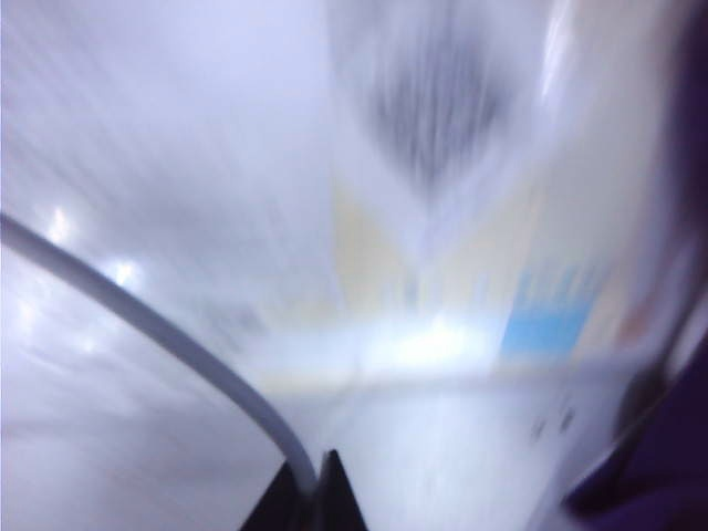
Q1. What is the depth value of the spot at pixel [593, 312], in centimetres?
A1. approx. 15.6 cm

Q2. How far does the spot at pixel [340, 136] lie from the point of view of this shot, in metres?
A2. approx. 0.117 m

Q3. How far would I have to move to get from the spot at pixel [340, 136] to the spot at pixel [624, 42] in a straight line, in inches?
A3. approx. 2.9 in

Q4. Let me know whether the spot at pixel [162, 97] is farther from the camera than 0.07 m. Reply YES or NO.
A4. YES

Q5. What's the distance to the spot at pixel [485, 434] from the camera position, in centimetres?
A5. approx. 17.8 cm

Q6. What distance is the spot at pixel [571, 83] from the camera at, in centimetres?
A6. approx. 12.4 cm

